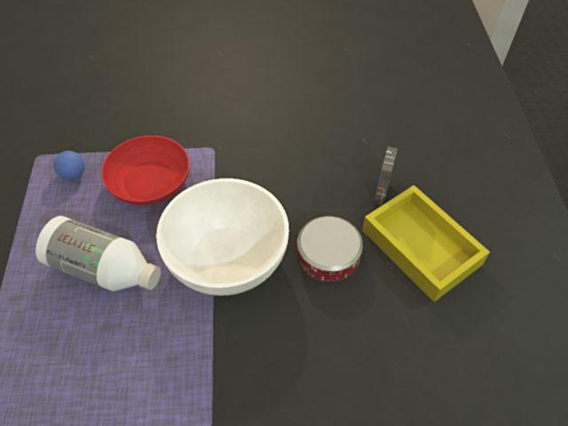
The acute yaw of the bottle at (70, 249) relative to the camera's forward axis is 68 deg.
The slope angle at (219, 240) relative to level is 0 deg.
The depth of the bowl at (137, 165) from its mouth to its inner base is 2.9 centimetres.
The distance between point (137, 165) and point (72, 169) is 9.1 centimetres.
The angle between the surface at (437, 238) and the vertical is 90 deg.
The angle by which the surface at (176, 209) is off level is 81 deg.
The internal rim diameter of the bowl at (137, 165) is 11.9 centimetres.
